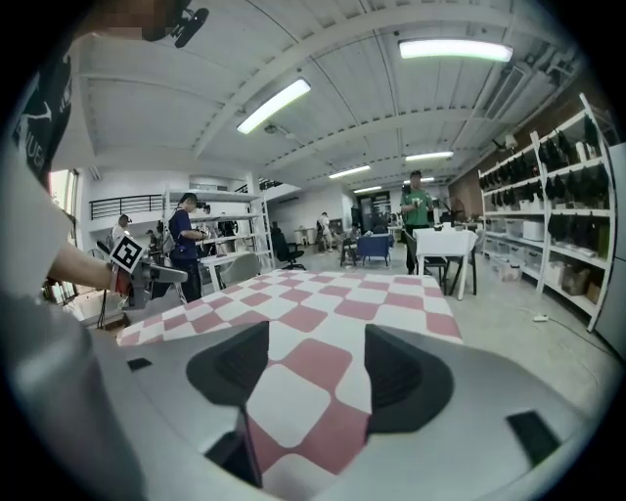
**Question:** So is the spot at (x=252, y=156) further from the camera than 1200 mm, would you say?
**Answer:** Yes.

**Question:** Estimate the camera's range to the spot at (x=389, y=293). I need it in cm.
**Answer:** 36.6

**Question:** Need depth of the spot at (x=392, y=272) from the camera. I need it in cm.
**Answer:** 261.0

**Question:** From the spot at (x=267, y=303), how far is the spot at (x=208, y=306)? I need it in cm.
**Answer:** 19.7

